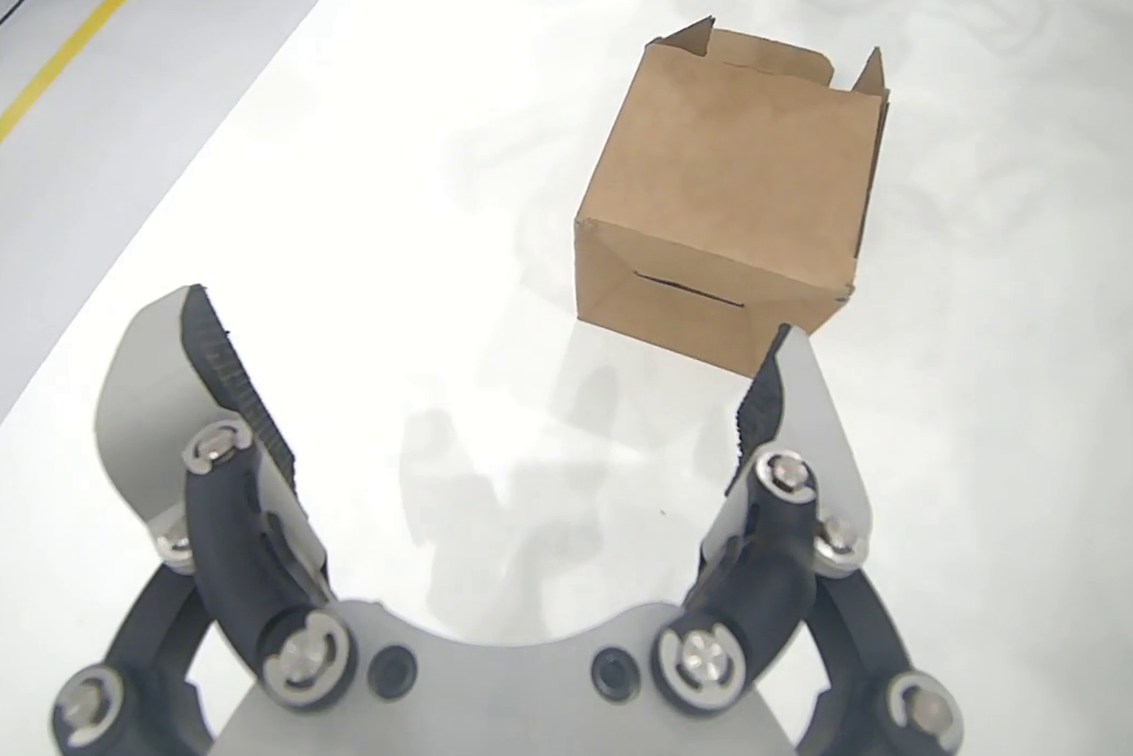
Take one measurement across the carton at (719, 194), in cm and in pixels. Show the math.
True span: about 8.0 cm
Edges: (594, 170), (864, 222)
Span in pixels = sqrt((864 - 594)^2 + (222 - 170)^2) = 275 px
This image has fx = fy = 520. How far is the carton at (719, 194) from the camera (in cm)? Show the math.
Depth = focal length * true span / span in pixels = 520 * 8.0 / 275 = 15.1 cm
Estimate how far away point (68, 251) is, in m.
1.125
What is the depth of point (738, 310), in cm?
17.4
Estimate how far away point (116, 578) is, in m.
0.201
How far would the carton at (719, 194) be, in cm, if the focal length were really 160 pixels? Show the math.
Depth = focal length * true span / span in pixels = 160 * 8.0 / 275 = 4.7 cm
